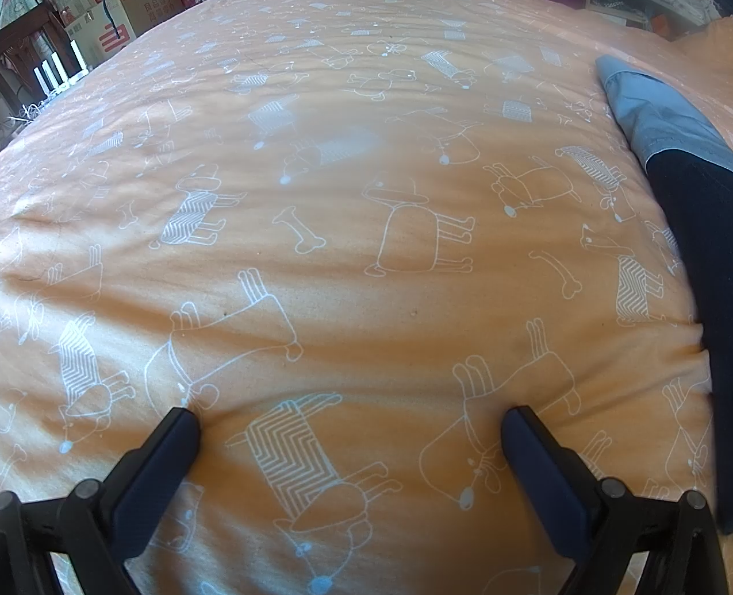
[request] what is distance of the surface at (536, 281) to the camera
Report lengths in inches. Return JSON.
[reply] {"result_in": 4.4}
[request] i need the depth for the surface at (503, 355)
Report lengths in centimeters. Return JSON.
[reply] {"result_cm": 10.0}
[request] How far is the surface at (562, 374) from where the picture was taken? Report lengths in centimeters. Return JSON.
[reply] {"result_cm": 9.6}
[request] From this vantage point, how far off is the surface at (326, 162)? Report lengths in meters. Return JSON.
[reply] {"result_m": 0.150}
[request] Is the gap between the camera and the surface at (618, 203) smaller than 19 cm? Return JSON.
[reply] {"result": true}
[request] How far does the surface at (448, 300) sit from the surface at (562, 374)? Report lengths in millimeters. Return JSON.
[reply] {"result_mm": 44}
